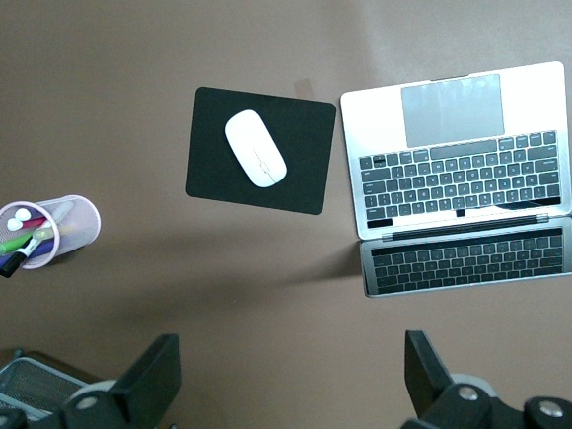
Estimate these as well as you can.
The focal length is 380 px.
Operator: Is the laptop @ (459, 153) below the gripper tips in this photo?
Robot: No.
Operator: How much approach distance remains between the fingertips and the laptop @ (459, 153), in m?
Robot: 0.376 m.
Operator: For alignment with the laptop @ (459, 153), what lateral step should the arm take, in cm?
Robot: Roughly 20.5 cm to the right.
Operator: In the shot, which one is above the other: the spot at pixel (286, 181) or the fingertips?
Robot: The spot at pixel (286, 181) appears above the fingertips in the shot.
